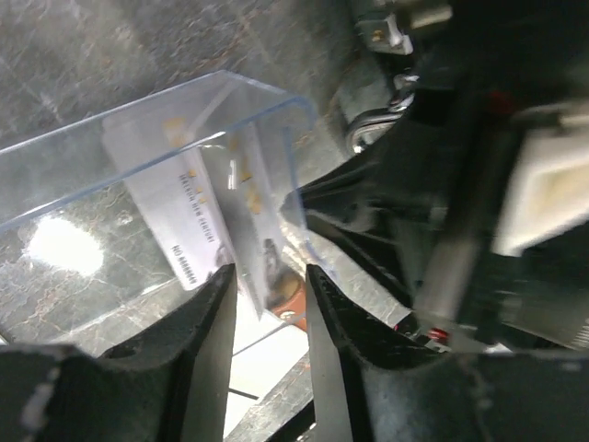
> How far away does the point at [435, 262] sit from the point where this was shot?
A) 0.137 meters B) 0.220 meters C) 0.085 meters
C
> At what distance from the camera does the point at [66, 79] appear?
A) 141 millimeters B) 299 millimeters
A
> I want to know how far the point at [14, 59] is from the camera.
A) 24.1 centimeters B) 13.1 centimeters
B
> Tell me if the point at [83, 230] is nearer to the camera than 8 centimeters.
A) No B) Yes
A
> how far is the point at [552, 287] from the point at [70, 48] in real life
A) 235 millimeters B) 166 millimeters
B
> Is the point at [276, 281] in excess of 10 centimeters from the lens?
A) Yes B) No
A
